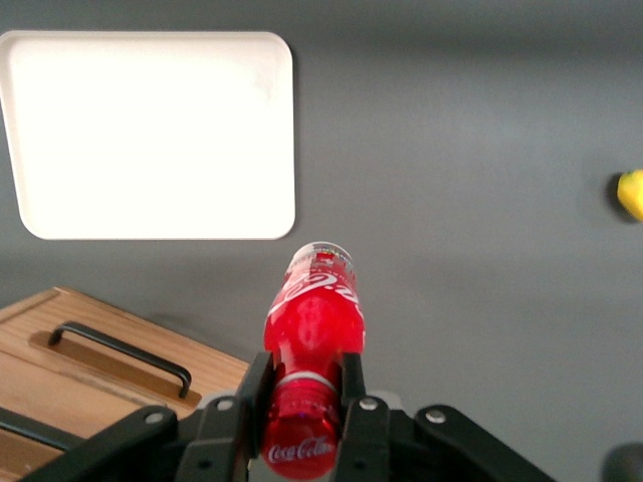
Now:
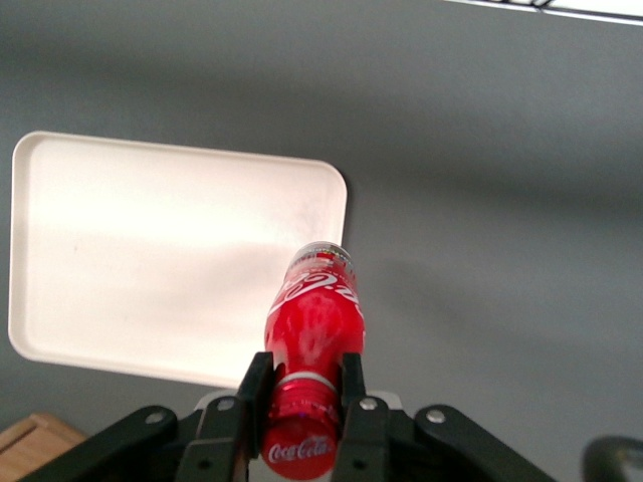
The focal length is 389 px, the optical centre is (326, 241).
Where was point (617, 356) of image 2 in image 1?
[527, 176]
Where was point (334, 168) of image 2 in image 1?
[278, 37]
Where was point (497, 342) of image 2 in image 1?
[432, 175]
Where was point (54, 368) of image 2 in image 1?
[66, 244]
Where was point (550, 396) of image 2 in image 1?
[478, 215]
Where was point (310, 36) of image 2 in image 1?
out of view
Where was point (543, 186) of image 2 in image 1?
[455, 35]
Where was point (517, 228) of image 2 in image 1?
[438, 75]
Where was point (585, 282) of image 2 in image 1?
[497, 116]
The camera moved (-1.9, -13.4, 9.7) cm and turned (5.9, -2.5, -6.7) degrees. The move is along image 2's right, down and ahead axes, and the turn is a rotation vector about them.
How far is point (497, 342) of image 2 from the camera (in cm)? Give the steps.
Match in image 1: (432, 175)
Lens distortion: small
Corrected for the turn = (432, 175) rotated by (-5.9, 2.5, 6.7) degrees = (454, 229)
Shift in y = 229 - 342 = -113 px
Pixels from centre = 229 - 241 = -12 px
Depth = (focal length * move down - pixels from centre * move ahead) / shift = (389 * (-13.4) - (-12) * 9.7) / (-113) = (-5212.6 - (-116.4)) / (-113) = -5096.2 / (-113) = 45.1 cm
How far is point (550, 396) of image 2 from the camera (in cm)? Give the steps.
Match in image 1: (478, 215)
Lens distortion: small
Corrected for the turn = (478, 215) rotated by (-5.9, 2.5, 6.7) degrees = (498, 274)
Shift in y = 274 - 396 = -122 px
Pixels from centre = 274 - 241 = 33 px
Depth = (focal length * move down - pixels from centre * move ahead) / shift = (389 * (-13.4) - 33 * 9.7) / (-122) = (-5212.6 - 320.1) / (-122) = -5532.7 / (-122) = 45.4 cm
